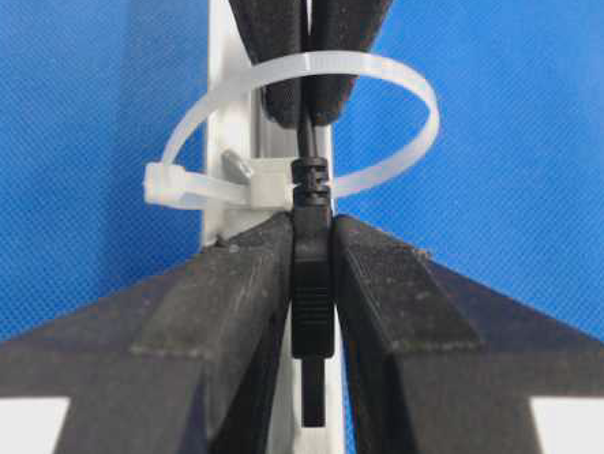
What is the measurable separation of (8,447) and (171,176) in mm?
111

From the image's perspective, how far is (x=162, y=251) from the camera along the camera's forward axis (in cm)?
20.7

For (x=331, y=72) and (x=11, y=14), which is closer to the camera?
(x=331, y=72)

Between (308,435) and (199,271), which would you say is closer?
(199,271)

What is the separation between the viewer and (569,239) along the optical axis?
22.2cm

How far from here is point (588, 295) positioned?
0.215 metres

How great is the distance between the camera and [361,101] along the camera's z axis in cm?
23.3

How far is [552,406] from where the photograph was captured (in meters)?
0.068

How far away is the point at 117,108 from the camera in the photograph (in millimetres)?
224

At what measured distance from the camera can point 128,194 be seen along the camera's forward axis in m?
0.213

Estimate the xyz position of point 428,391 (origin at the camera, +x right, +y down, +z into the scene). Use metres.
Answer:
(0.010, 0.013, 0.070)

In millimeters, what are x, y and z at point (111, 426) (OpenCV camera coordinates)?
(-15, 15, 66)

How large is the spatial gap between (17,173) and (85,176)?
0.016 metres

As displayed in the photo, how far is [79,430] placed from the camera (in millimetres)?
66

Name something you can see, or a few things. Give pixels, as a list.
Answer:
- wire (312, 293)

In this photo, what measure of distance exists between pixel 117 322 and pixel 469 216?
15.0cm

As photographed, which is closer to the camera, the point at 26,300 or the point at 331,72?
the point at 331,72
